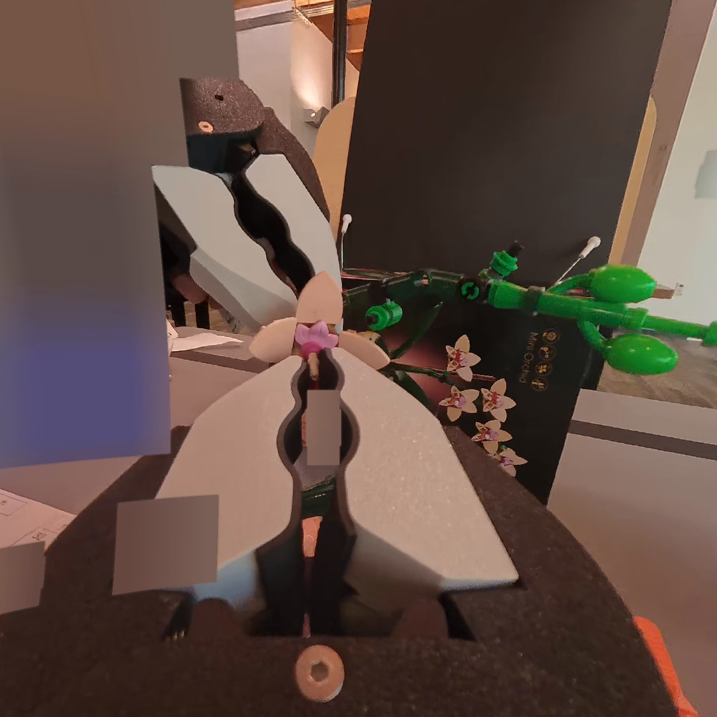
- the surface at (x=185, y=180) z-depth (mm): 160
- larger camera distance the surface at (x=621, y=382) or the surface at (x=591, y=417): surface at (x=621, y=382)
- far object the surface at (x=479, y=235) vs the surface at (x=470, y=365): surface at (x=479, y=235)
